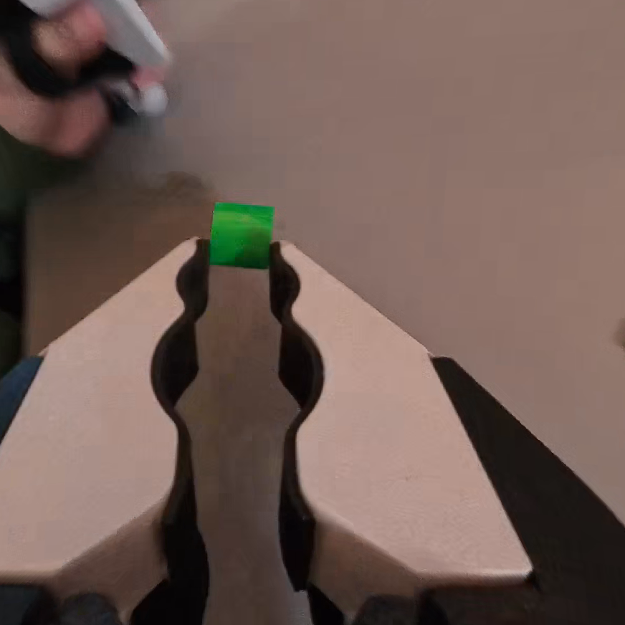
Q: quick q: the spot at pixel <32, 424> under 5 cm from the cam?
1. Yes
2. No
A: 2
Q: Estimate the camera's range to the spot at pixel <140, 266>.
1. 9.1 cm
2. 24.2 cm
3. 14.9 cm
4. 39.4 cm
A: 2
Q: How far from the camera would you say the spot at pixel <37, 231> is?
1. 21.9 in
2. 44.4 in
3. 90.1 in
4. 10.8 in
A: 4
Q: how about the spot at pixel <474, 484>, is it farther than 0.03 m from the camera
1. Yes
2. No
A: 1
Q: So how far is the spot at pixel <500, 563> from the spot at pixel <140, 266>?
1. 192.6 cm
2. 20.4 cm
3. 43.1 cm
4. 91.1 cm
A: 2
